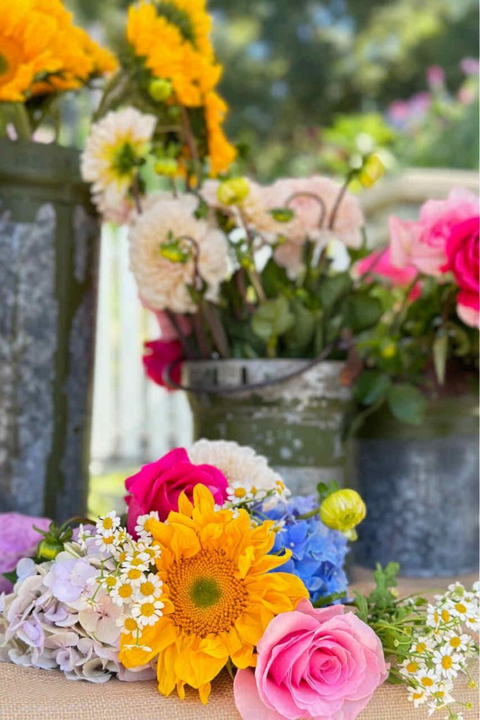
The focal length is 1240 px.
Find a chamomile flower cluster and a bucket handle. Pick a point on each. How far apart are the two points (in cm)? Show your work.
Chamomile flower cluster: pixel (130, 572), depth ~ 88.9 cm
Bucket handle: pixel (247, 386), depth ~ 118.5 cm
Offset in the image plane ~ 15.3 cm
Depth offset = 118.5 - 88.9 = 29.6 cm
Distance = sqrt(offset in the image plane**2 + depth offset**2) = sqrt(15.3**2 + 29.6**2) = 33.3 cm
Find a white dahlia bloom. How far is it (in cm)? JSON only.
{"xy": [166, 271], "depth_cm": 118.7}
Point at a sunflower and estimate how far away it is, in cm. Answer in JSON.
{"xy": [210, 595], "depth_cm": 90.0}
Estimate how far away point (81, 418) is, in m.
1.322
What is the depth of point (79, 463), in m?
1.322
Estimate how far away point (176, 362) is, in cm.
131.3
